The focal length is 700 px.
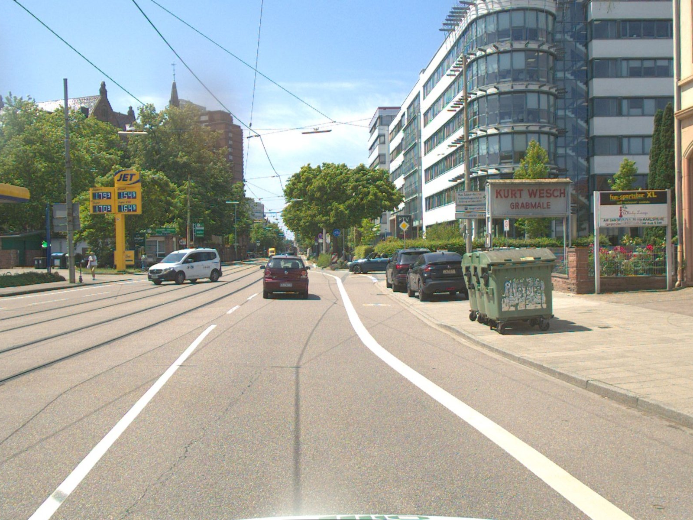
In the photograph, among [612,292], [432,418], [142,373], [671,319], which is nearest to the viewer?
[432,418]

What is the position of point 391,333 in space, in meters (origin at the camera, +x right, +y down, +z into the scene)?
(0.90, 1.39, 13.86)

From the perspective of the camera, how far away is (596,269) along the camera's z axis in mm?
20478

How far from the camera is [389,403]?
7431 millimetres

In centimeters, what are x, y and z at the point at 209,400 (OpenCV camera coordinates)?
(-148, 144, 754)

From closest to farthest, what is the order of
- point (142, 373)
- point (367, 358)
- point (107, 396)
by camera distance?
point (107, 396)
point (142, 373)
point (367, 358)

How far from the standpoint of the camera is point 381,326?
49.8 feet

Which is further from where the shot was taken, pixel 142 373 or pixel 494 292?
pixel 494 292

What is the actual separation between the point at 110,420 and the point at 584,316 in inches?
431

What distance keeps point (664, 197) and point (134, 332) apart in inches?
607

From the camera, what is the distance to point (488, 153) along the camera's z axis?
187 feet

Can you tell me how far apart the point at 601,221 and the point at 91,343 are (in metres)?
14.8

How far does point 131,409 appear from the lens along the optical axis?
23.0 ft

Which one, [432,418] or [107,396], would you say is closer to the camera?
[432,418]

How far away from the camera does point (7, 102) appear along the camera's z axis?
7902 cm

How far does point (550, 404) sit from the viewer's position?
7.34m

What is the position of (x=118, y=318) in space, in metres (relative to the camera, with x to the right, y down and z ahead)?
(-5.78, 1.40, 17.61)

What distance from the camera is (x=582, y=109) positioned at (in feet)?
198

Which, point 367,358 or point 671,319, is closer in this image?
point 367,358

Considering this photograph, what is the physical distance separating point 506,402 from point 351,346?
4.75m

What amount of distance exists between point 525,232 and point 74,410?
51953mm

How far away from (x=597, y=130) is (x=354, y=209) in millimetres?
21319

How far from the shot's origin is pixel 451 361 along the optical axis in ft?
33.6
